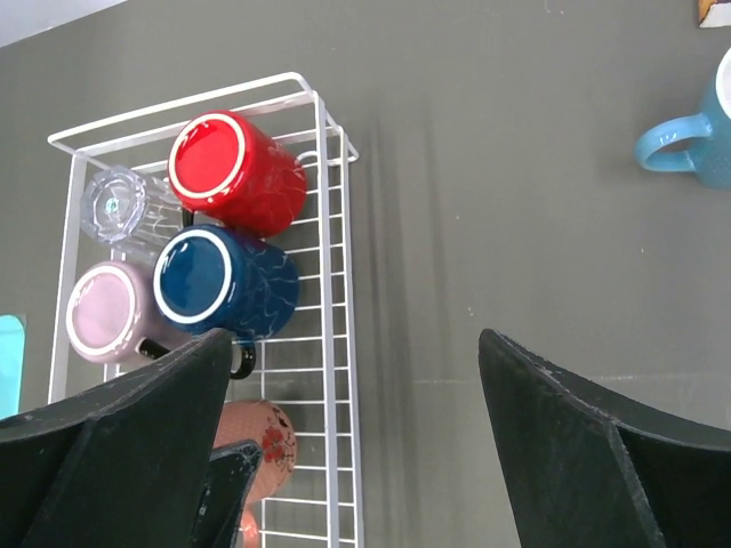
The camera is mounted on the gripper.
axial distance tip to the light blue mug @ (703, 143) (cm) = 17.1
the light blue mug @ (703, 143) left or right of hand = right
